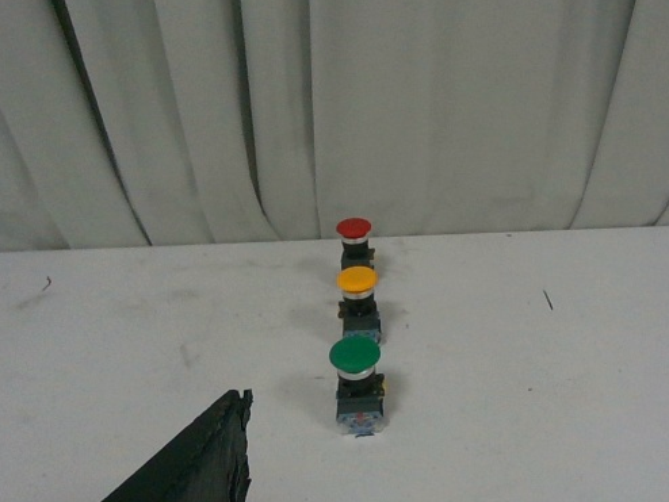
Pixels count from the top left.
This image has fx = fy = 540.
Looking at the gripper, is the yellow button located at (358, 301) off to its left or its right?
Left, I think.
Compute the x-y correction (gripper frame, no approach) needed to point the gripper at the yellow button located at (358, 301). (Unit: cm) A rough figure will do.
Shift 5 cm to the left and 20 cm down.
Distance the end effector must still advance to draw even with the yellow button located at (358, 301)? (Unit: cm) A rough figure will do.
It's 34 cm.
